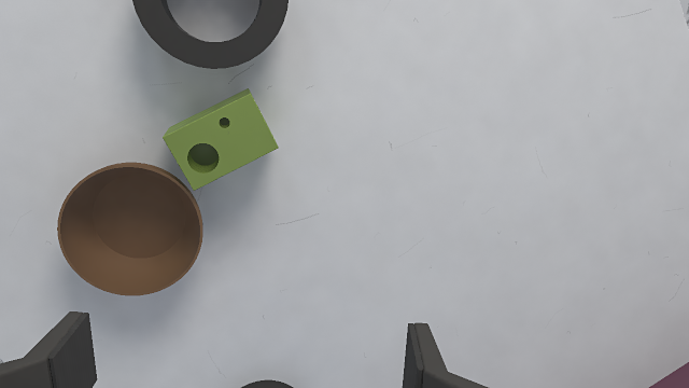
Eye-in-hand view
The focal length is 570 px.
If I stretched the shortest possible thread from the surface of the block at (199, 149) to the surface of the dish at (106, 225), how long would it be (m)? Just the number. 0.006
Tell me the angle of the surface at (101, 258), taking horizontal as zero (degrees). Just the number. 62
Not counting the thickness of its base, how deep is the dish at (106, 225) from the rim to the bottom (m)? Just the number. 0.043
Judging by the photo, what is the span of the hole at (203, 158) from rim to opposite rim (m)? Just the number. 0.024
